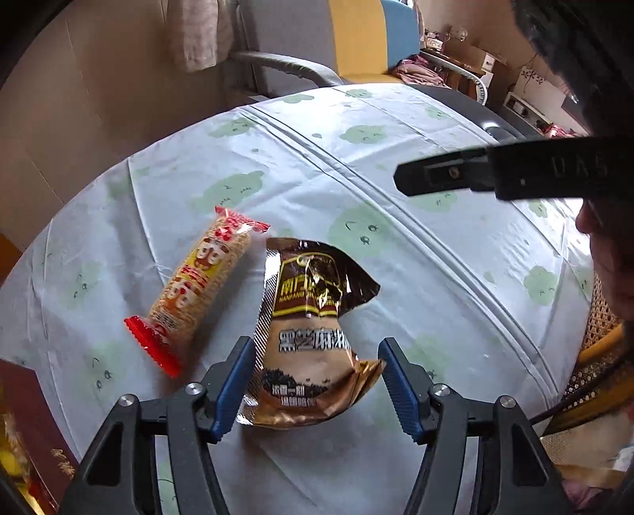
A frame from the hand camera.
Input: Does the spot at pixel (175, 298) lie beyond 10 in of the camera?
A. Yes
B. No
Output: B
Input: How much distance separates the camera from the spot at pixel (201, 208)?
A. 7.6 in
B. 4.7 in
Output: A
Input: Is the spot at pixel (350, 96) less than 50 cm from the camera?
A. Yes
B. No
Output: A
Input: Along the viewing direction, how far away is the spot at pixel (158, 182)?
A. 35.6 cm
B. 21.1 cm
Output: B
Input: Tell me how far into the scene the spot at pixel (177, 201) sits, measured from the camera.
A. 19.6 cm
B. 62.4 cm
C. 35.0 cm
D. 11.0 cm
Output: A
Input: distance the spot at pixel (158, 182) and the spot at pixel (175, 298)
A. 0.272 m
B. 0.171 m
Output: B
